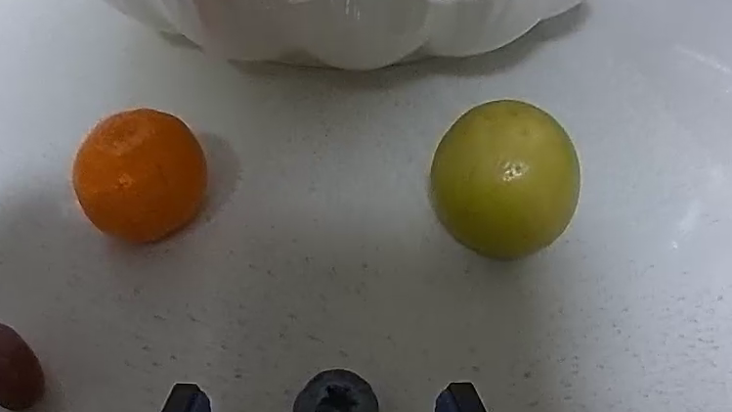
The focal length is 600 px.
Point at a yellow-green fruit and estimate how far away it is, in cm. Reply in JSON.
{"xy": [506, 179], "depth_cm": 16.7}
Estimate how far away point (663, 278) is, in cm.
18.4
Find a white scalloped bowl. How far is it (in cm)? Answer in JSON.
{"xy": [274, 22], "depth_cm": 19.9}
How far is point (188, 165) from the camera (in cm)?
18.8
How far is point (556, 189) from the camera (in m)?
0.166
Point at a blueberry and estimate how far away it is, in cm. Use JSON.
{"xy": [337, 410], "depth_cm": 14.7}
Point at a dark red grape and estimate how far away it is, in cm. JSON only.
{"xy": [6, 365], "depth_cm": 15.6}
